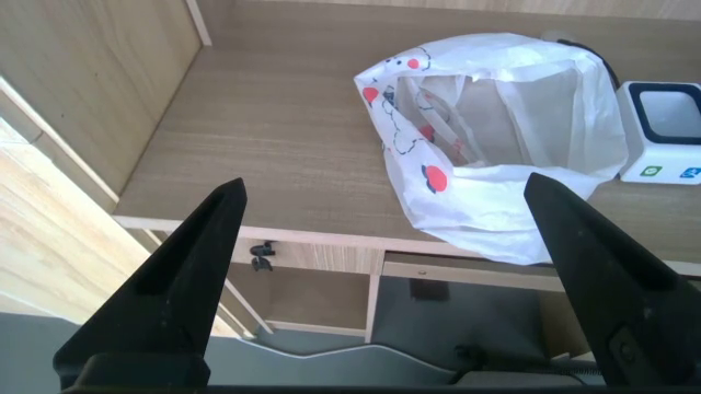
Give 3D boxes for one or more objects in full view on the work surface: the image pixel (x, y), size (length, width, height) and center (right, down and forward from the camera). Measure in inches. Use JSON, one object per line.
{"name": "white plastic bag", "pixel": [462, 124], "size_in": [11.7, 10.6, 4.0], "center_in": [6.3, -3.5, 16.3]}

